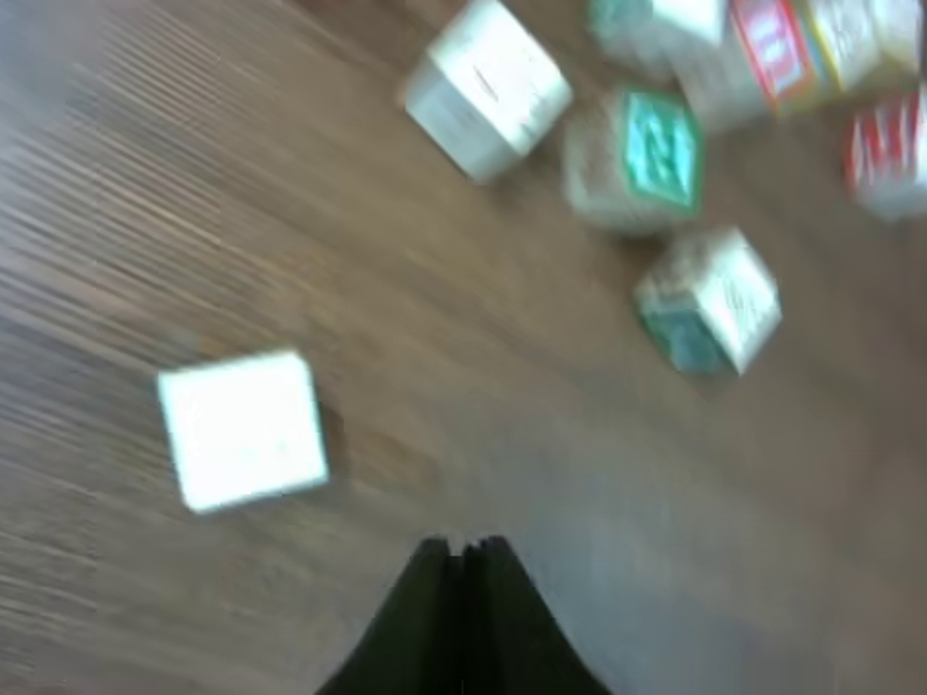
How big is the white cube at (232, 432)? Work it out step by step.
True size ≈ 3.2 cm
Opposite edges: (170, 446), (317, 414)
Size in the image = √((317 − 170)² + (446 − 414)²) = 150 px
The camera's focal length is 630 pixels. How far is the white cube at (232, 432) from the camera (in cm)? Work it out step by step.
Depth = focal length × true size / size in the image = 630 × 3.2 / 150 = 13.4 cm
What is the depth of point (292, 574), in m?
0.170
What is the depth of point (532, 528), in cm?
20.2
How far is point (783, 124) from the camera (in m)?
0.264
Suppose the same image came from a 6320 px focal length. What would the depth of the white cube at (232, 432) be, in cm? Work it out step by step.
Depth = focal length × true size / size in the image = 6320 × 3.2 / 150 = 134.8 cm
